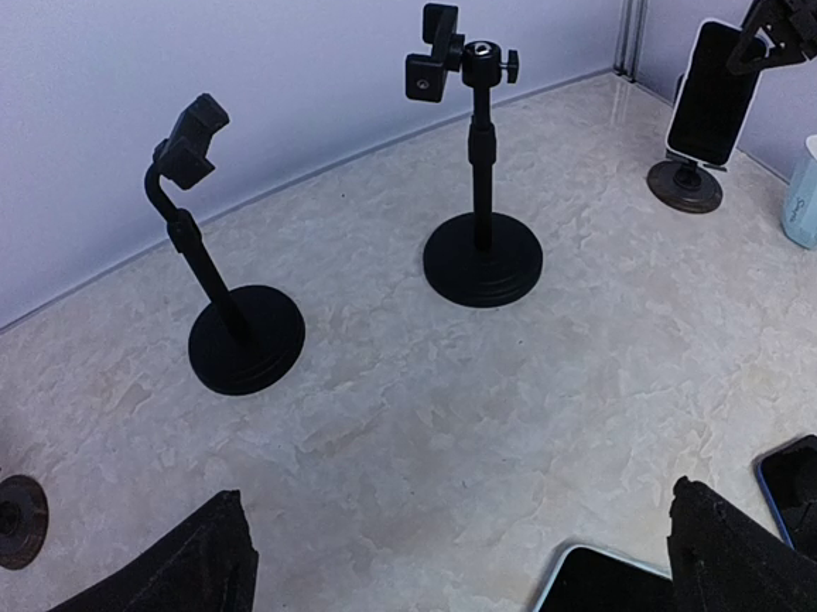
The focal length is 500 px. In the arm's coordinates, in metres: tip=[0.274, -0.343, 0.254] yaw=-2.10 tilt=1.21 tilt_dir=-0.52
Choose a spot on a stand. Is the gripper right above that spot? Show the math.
Stand: at (246, 339)
Where the gripper would land: (470, 609)
Gap right in the picture ≈ -0.187 m
Gap up in the picture ≈ 0.210 m
Picture right, in the arm's axes = (cos(yaw), sin(yaw)) = (cos(-2.10), sin(-2.10)) = (-0.505, -0.863)
Picture up, in the arm's axes = (-sin(yaw), cos(yaw)) = (0.863, -0.505)
Move = gap right * picture right + gap up * picture up = -0.187 * (-0.505, -0.863) + 0.210 * (0.863, -0.505) = (0.276, 0.055) m
Target = tip + move = (0.274, -0.343) + (0.276, 0.055) = (0.550, -0.288) m
Length of the move = sqrt(0.276^2 + 0.055^2) = 0.281 m
Lined up (within 0.02 m)? 0.281 >= 0.02, so no
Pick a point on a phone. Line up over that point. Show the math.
Phone: at (812, 509)
Where the gripper would land: (470, 609)
Gap right in the picture ≈ 0.262 m
Gap up in the picture ≈ 0.030 m
Picture right, in the arm's axes = (cos(yaw), sin(yaw)) = (cos(-2.10), sin(-2.10)) = (-0.505, -0.863)
Picture up, in the arm's axes = (-sin(yaw), cos(yaw)) = (0.863, -0.505)
Move = gap right * picture right + gap up * picture up = 0.262 * (-0.505, -0.863) + 0.030 * (0.863, -0.505) = (-0.106, -0.241) m
Target = tip + move = (0.274, -0.343) + (-0.106, -0.241) = (0.168, -0.584) m
Length of the move = sqrt((-0.106)^2 + (-0.241)^2) = 0.263 m
Lined up before the move (within 0.02 m)? 0.263 >= 0.02, so no
